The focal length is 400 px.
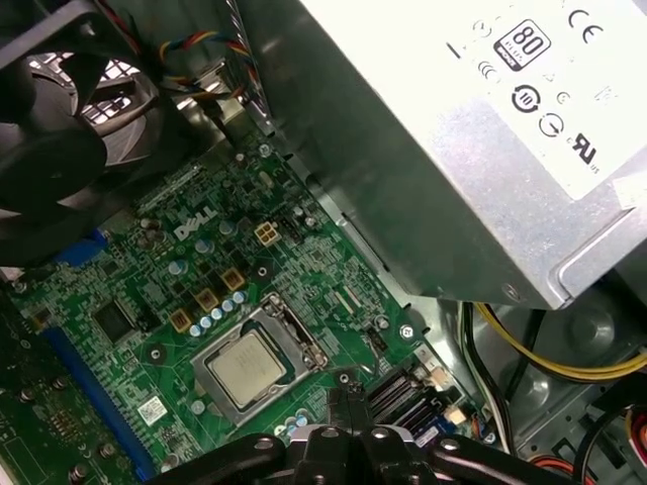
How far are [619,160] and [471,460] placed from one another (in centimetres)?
7.9

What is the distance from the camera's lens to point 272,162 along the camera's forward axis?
9.19 inches

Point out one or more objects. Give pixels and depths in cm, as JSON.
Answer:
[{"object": "cpu", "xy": [265, 321], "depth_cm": 22.1}, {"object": "case wall", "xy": [214, 123], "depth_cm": 20.2}]

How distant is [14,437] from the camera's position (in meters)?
0.158

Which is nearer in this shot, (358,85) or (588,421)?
(358,85)

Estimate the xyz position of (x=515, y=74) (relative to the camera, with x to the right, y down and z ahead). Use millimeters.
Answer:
(44, -40, 91)

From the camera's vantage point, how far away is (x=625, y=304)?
0.234 m

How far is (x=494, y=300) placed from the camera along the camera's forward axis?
11.4cm

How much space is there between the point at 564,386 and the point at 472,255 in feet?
0.584

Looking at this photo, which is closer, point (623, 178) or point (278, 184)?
point (623, 178)

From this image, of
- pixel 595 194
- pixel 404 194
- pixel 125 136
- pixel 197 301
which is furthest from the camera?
pixel 197 301

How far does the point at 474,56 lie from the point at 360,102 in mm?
29

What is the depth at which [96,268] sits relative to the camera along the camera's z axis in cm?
22.6

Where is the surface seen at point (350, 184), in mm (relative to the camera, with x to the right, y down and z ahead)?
(12, -28, 177)

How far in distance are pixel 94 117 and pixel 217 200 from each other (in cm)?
8.3

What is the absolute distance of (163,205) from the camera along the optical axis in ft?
0.755

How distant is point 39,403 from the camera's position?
178 mm

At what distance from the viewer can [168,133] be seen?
0.164 metres
